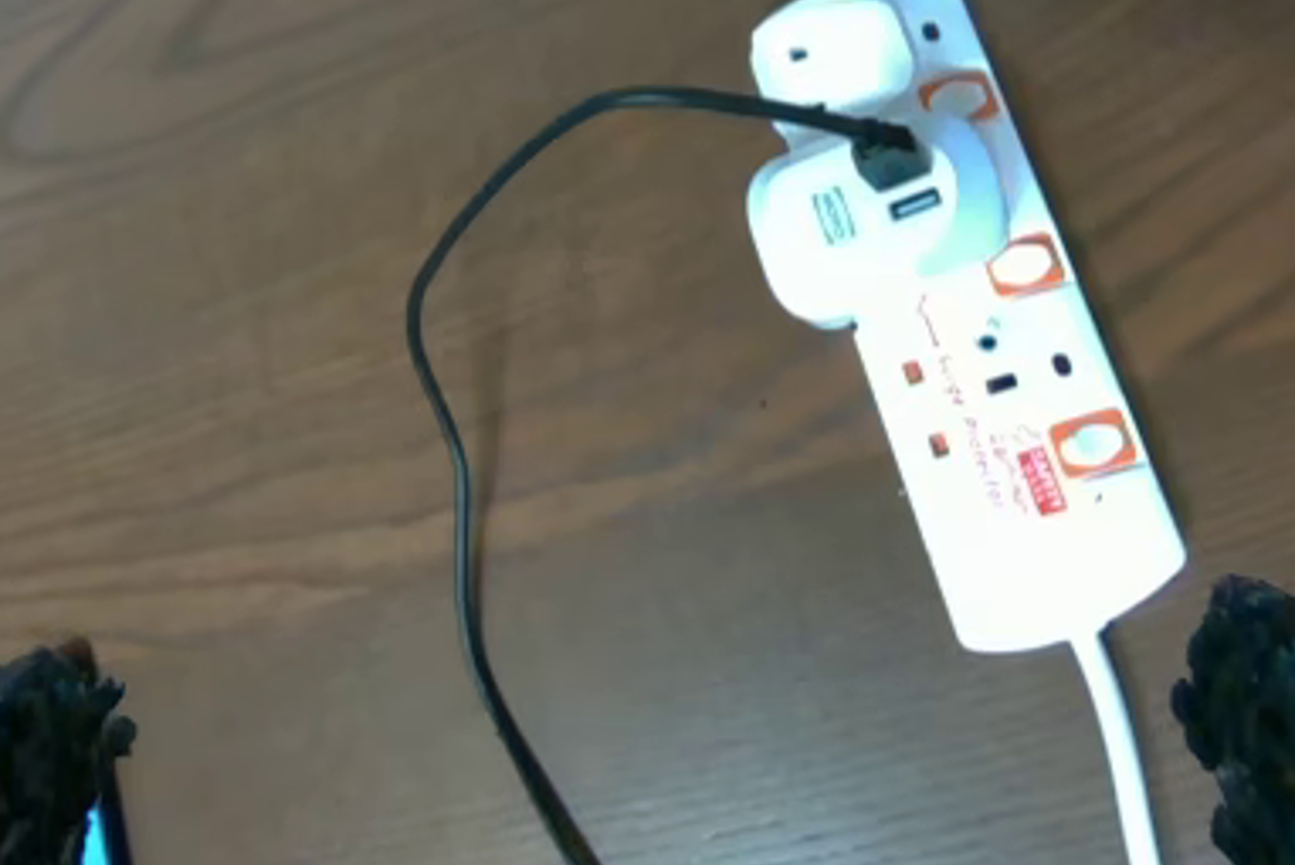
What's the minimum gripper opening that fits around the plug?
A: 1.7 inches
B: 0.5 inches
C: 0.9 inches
A
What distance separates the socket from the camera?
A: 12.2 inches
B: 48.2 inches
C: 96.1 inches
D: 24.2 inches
A
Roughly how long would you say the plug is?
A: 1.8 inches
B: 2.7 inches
B
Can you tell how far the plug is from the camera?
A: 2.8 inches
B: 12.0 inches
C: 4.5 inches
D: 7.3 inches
B
